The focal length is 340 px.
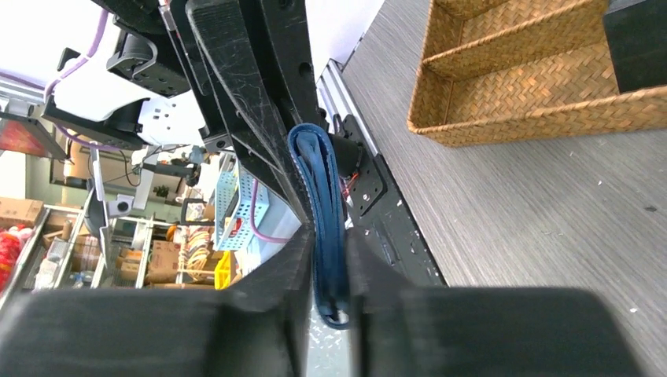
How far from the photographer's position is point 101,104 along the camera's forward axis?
38.5 cm

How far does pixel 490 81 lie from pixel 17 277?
478.6 centimetres

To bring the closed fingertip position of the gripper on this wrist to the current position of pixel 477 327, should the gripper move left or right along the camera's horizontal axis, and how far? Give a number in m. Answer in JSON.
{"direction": "right", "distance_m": 0.016}

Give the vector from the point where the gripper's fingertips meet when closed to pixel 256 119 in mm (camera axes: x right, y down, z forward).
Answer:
(-35, -51, 17)

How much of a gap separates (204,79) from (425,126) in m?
0.283

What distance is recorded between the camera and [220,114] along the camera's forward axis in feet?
0.680

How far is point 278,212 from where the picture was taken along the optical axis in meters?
0.822

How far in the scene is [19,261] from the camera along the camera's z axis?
3551 mm

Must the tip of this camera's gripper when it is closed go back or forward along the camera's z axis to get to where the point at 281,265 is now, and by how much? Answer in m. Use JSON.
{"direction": "back", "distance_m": 0.058}

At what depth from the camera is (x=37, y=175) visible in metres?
3.995

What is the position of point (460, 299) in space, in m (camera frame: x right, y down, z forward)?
(0.012, 0.011, 0.033)

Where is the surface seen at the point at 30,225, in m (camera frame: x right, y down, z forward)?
(-3.441, 0.406, 3.795)

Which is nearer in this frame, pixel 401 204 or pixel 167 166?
pixel 401 204

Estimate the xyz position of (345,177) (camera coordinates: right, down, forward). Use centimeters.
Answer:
(1.7, -2.1, 56.2)

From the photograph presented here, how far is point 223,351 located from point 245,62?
5.80 inches

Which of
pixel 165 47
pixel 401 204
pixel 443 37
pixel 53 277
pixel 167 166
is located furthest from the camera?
pixel 53 277

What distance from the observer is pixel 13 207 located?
3.731m

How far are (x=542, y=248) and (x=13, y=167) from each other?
524.6 cm

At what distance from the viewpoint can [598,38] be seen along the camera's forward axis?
28.4 cm

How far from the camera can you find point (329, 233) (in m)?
0.124

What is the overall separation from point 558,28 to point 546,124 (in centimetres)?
8.3

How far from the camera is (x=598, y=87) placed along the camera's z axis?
28.2 cm

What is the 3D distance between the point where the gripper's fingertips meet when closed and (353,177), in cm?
41.4

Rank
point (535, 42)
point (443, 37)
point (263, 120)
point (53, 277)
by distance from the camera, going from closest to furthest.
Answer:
1. point (263, 120)
2. point (535, 42)
3. point (443, 37)
4. point (53, 277)

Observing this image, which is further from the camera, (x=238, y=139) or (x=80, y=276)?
(x=80, y=276)

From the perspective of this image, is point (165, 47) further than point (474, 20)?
No

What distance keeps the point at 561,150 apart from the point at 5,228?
511.0 centimetres
